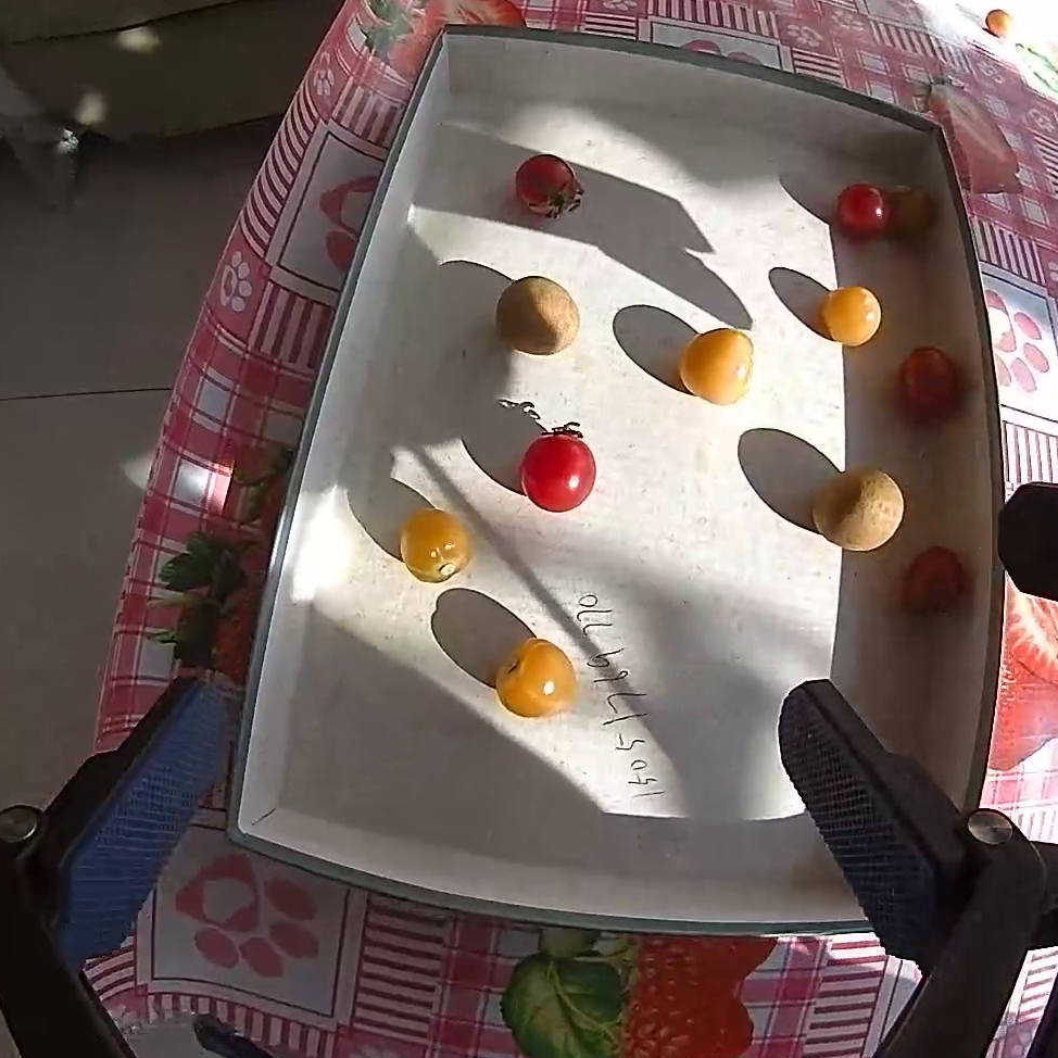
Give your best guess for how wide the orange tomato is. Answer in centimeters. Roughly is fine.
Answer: 2 cm
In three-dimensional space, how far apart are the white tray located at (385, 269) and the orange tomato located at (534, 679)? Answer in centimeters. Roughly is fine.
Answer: 14 cm
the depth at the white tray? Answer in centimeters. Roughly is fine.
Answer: 22 cm
